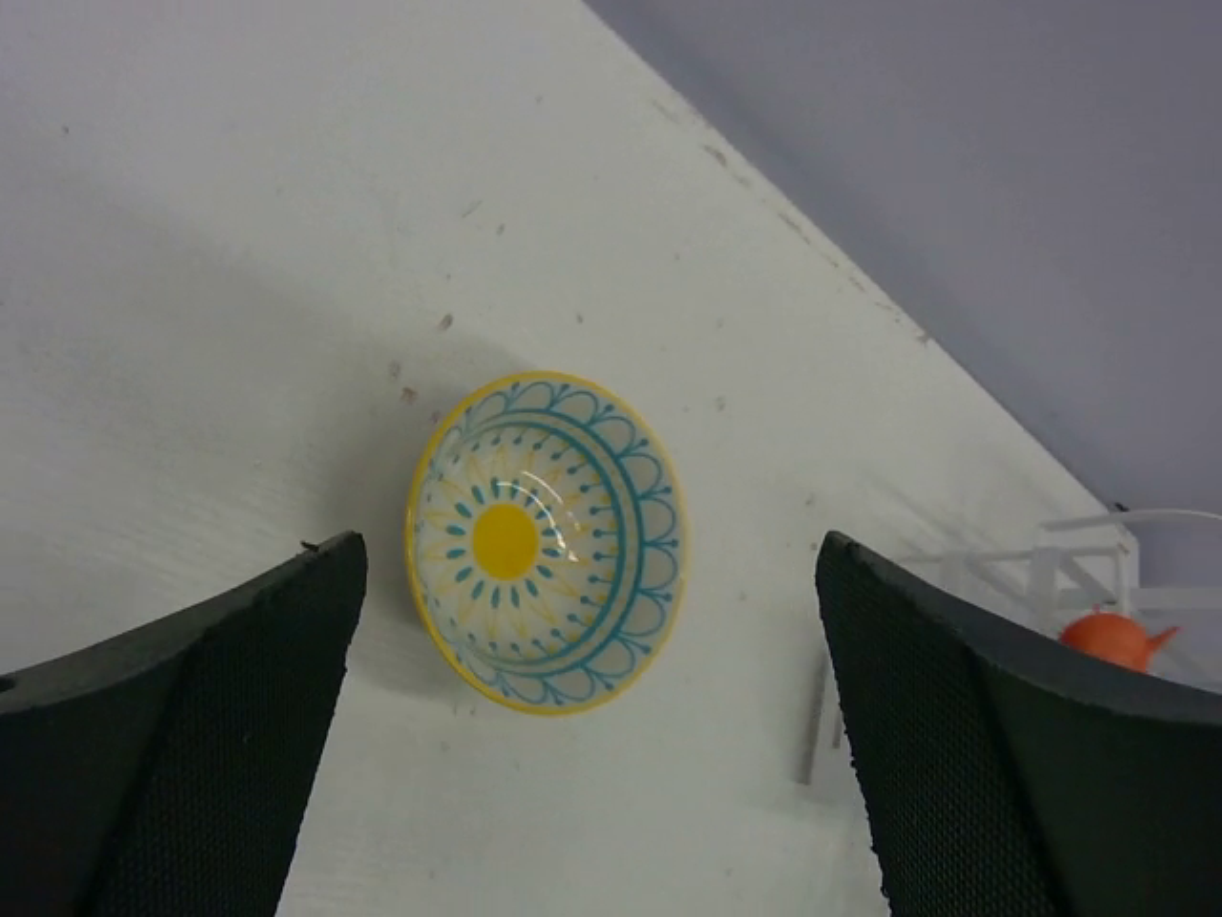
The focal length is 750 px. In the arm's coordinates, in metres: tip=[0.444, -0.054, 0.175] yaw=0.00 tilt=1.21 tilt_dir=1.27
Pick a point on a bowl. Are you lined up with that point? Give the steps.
Bowl: pixel (545, 535)
Where the gripper would land if lowered straight down: (329, 621)
Error right in the picture ≈ 0.083 m
Error up in the picture ≈ 0.038 m
Picture right, in the arm's axes = (cos(yaw), sin(yaw)) = (cos(0.00), sin(0.00)) = (1.000, 0.000)
Picture up, in the arm's axes = (-sin(yaw), cos(yaw)) = (0.000, 1.000)
Move = error right × picture right + error up × picture up = 0.083 × (1.000, 0.000) + 0.038 × (0.000, 1.000) = (0.083, 0.038) m
Goal = tip + move = (0.444, -0.054) + (0.083, 0.038) = (0.527, -0.016) m
Distance to move = √(0.083² + 0.038²) = 0.091 m
Lined up (within 0.02 m)? 0.091 ≥ 0.02, so no
